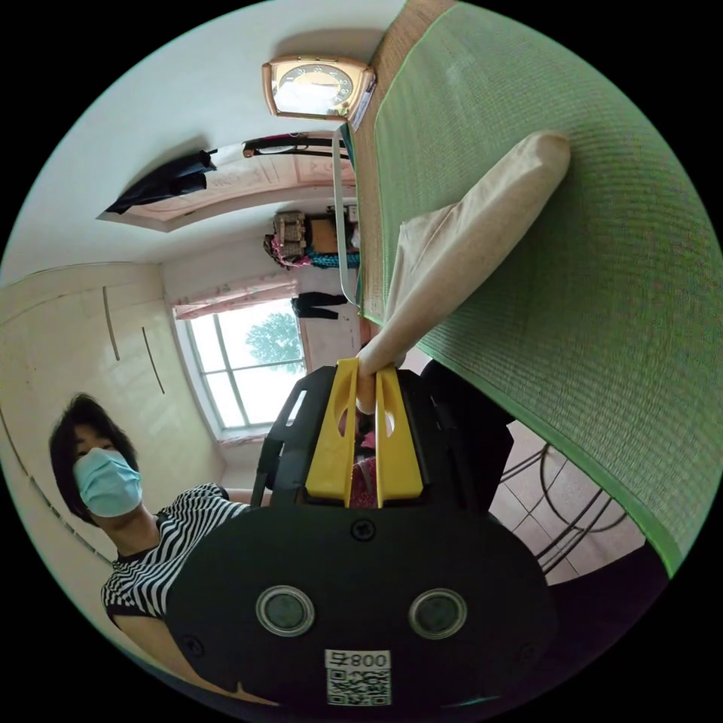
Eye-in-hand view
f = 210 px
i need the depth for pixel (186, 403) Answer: Around 3673 mm.
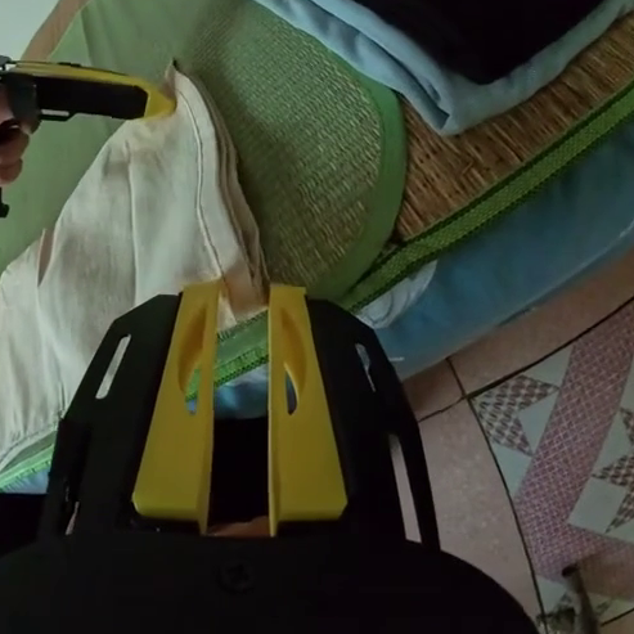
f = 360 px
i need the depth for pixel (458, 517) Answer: Around 944 mm.
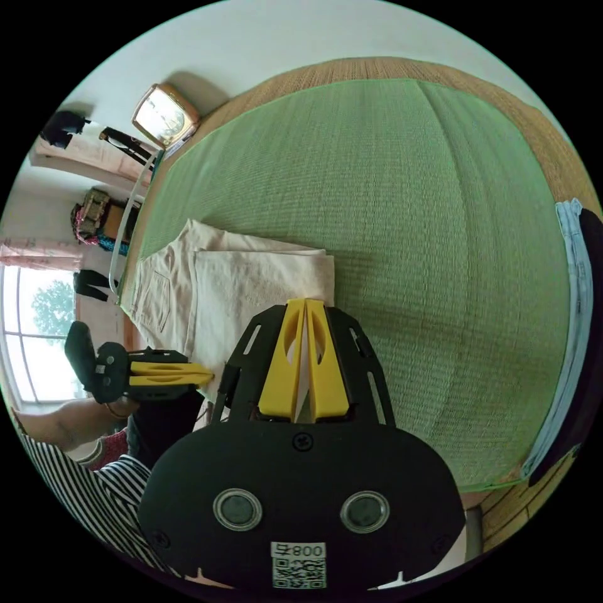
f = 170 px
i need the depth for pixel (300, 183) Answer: Around 274 mm.
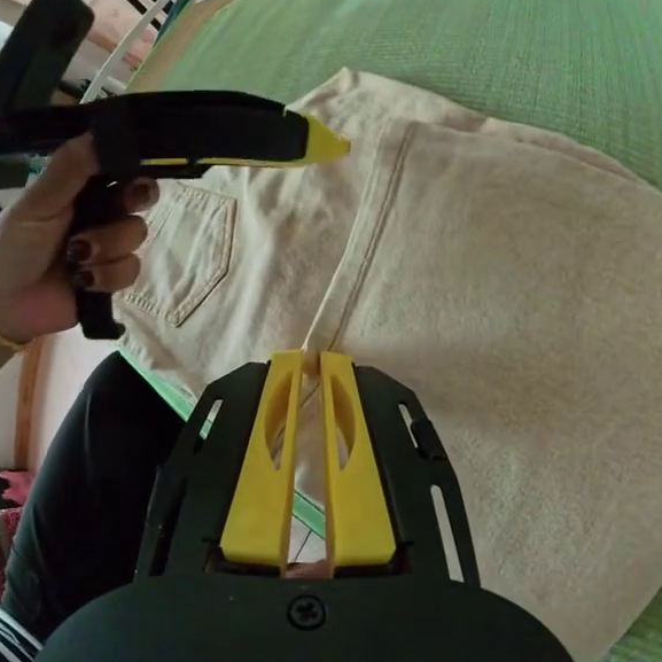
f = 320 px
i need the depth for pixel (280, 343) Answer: Around 255 mm.
